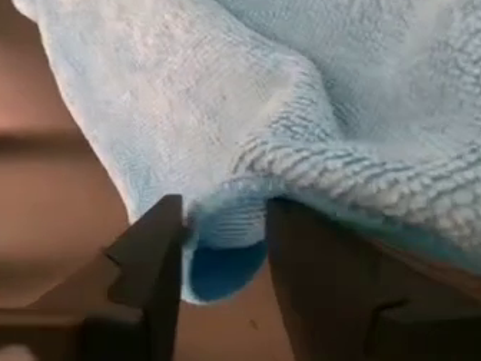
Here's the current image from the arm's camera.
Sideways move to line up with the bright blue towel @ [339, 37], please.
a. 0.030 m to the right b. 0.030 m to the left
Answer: a.
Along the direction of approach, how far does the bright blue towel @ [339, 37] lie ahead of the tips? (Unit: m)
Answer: 0.020 m
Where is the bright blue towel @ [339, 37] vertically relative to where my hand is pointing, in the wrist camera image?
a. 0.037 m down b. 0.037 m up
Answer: b.
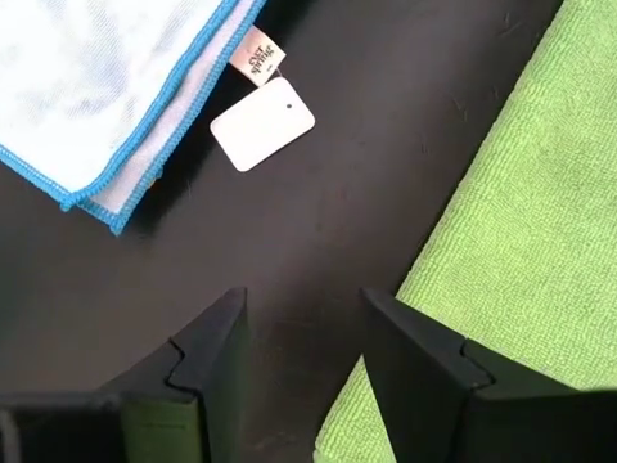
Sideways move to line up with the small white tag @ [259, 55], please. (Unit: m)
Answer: 0.015 m to the left
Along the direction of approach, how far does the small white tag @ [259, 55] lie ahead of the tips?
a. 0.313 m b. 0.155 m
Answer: b.
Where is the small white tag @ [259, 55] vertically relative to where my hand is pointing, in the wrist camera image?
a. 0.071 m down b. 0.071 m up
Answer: b.
